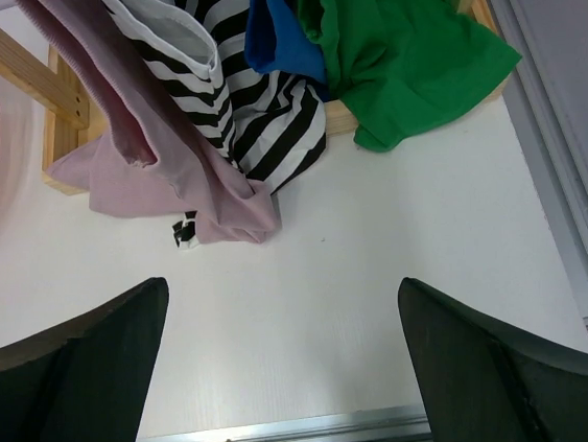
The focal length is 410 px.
farther from viewpoint the spot at pixel 484,431 vs the spot at pixel 336,423: The spot at pixel 336,423.
less depth (the spot at pixel 528,425 vs the spot at pixel 266,193): The spot at pixel 528,425.
the spot at pixel 440,72 depth from viewpoint: 455 millimetres.
straight-line distance the spot at pixel 440,72 to the spot at pixel 336,423: 391 millimetres.
the spot at pixel 240,202 camera range: 424 millimetres.
3D dist the spot at pixel 528,425 to the spot at pixel 266,193: 384 millimetres.
range to the spot at pixel 549,129: 488 millimetres.
